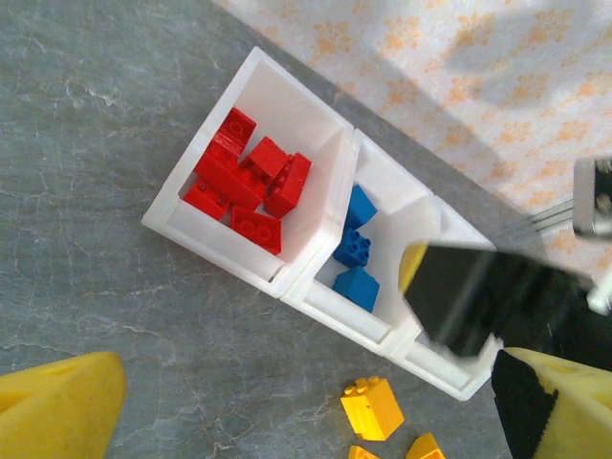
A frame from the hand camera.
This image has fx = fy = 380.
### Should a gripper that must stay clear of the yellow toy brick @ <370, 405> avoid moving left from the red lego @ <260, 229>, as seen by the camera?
No

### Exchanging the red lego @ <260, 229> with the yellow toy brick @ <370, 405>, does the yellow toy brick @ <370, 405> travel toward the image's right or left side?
Left

